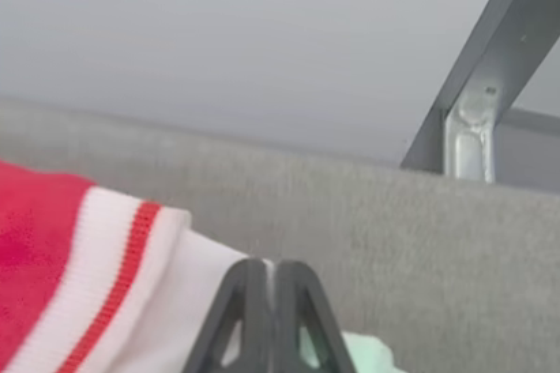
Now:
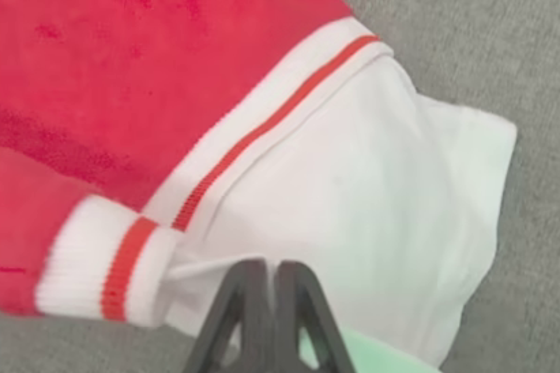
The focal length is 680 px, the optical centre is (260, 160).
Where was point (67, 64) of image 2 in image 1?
out of view
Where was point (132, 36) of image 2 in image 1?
out of view
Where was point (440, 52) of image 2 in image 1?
out of view
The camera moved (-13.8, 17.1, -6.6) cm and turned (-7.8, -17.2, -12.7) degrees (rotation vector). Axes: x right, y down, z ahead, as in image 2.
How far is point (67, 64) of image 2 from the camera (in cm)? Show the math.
Match in image 1: out of view, so can't triangulate
Depth ≈ 21.6 cm
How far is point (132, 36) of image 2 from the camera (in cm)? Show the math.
Match in image 1: out of view, so can't triangulate
Depth ≈ 21.6 cm
